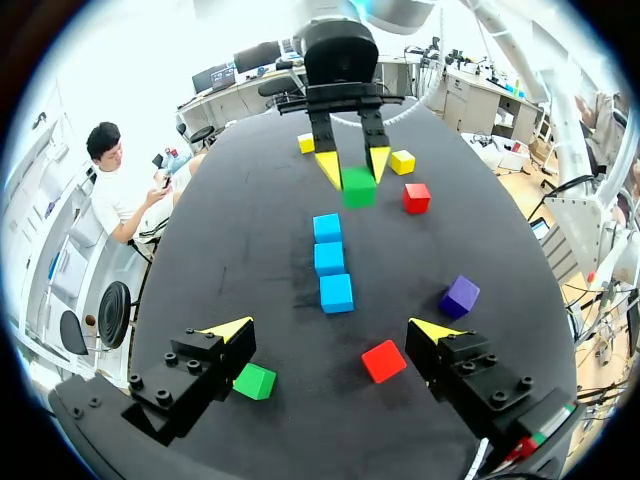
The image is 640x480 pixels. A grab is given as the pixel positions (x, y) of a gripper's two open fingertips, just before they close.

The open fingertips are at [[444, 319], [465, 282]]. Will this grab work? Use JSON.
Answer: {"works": true}

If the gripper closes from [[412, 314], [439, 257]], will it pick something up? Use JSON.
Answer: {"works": false, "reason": "misses"}

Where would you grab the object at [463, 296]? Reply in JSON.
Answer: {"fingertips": [[437, 283], [473, 317]]}

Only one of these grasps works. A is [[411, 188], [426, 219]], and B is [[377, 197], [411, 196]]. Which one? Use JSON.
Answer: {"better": "A", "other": "finger_hits_object"}

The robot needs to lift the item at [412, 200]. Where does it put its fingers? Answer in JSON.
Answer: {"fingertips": [[397, 203], [431, 202]]}

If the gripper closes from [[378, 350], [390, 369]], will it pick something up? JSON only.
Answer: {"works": false, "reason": "too_narrow"}

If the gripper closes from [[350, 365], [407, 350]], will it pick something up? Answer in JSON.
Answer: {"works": true}

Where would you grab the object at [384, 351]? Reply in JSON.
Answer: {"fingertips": [[356, 375], [404, 349]]}

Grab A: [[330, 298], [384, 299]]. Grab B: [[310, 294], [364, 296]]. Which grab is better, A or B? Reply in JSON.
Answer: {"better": "B", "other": "finger_hits_object"}

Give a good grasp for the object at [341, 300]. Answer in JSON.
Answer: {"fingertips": [[313, 299], [362, 295]]}

